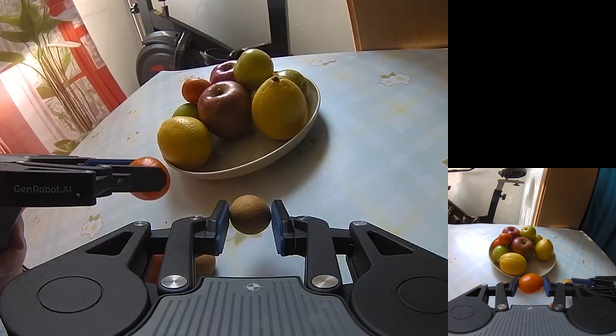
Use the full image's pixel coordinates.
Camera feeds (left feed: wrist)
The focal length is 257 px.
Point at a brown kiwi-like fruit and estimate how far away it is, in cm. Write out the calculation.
Position in the image: (250, 214)
Endpoints: (250, 194), (250, 234)
Span in pixels = 234 − 194 = 40 px
Actual span ≈ 2.3 cm
Depth = focal length × actual span ÷ span in pixels = 257 × 2.3 ÷ 40 = 14.8 cm
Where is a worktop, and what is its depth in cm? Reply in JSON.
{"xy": [417, 147], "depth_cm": 19.9}
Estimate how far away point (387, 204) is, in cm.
17.2
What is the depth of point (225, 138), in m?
0.284
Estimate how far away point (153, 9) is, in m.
0.918
